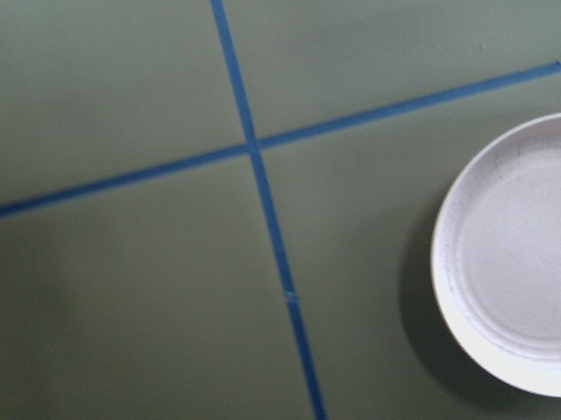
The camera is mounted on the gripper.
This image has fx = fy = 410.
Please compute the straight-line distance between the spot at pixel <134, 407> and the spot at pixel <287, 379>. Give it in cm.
13.5 cm

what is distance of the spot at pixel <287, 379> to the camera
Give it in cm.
35.1 cm

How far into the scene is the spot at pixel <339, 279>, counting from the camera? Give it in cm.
34.9 cm

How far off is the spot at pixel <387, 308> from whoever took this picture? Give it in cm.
34.9 cm

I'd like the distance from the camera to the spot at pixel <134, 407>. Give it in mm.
352 mm

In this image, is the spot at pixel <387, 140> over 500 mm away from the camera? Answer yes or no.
no

